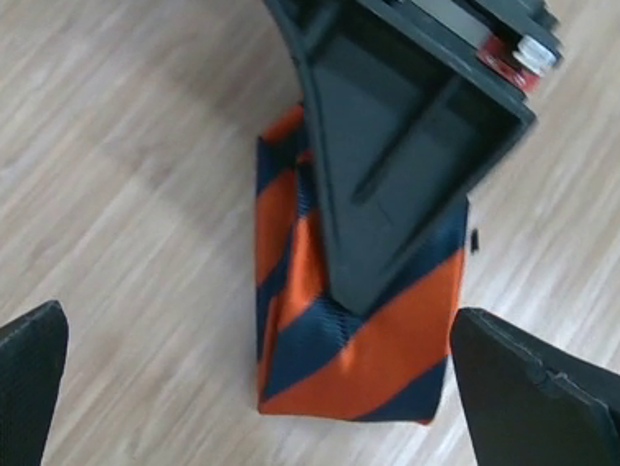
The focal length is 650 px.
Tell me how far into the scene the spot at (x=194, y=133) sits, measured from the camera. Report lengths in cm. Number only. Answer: 26.4
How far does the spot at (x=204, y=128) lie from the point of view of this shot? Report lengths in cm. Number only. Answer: 26.6
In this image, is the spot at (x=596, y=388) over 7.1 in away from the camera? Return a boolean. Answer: False
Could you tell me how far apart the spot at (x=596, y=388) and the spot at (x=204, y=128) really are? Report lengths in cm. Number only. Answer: 20.1
